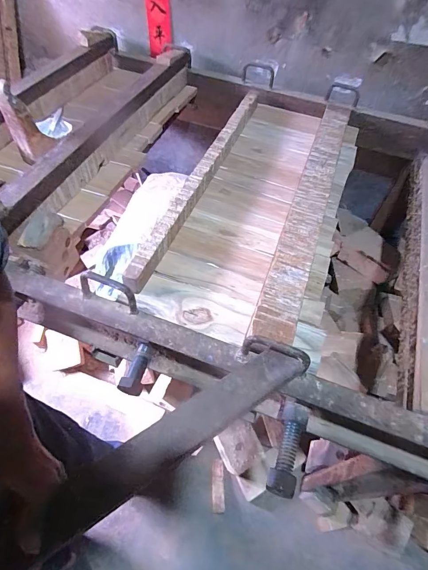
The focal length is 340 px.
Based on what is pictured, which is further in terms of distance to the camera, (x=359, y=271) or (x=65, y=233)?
(x=359, y=271)

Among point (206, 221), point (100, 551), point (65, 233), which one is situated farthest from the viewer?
point (100, 551)

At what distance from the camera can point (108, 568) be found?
100.4 cm

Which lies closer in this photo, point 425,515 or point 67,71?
point 425,515

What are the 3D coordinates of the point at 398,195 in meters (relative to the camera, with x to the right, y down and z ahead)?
(0.775, -0.374, 1.417)

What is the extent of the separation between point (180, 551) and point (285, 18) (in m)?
1.80

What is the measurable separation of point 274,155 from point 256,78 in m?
0.50

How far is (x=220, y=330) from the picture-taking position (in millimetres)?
692

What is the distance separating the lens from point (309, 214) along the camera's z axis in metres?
0.83

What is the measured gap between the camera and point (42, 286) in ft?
2.17

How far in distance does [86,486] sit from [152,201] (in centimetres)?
138.5

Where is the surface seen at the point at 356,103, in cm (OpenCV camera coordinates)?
(50.8, -64.6, 120.3)

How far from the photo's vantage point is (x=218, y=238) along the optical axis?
2.774 feet

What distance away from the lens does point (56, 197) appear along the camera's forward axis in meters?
0.85

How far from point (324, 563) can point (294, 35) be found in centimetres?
175.8

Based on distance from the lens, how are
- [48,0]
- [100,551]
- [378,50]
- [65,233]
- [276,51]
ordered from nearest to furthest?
[65,233] → [100,551] → [378,50] → [276,51] → [48,0]

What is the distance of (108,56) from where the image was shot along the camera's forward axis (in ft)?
4.45

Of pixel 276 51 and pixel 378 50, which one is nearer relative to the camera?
pixel 378 50

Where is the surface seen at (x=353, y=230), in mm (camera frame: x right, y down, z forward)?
(615, -240, 1493)

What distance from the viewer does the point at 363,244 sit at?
1461mm

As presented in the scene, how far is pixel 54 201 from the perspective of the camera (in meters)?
0.85

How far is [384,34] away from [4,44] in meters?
1.59

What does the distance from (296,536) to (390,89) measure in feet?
5.09
